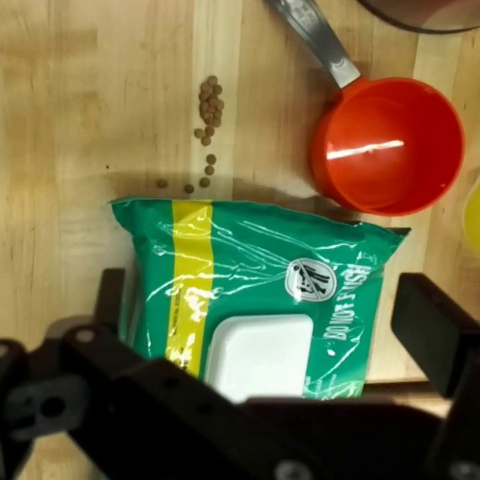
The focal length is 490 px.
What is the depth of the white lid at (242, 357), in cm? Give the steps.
Physical size ≈ 6.1 cm
Edge pixels: (207, 359), (308, 356)
Apparent size = √((308 − 207)² + (359 − 356)²) = 101 px
Depth = focal length × physical size ÷ apparent size = 490 × 6.1 ÷ 101 = 29.6 cm
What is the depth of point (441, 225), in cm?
32.0
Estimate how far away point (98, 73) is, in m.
0.274
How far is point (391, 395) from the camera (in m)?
0.359
